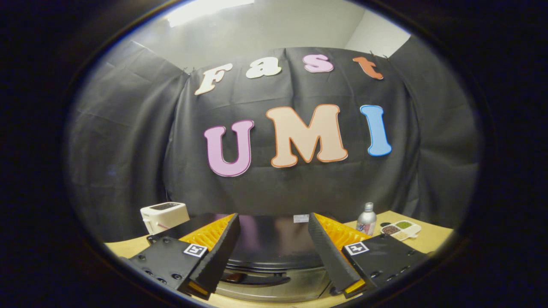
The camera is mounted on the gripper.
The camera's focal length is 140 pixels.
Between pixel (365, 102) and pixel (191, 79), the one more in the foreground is pixel (365, 102).
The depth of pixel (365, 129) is 58 centimeters.
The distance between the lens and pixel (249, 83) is 72 centimeters.
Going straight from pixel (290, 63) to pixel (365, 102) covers 53 centimeters.
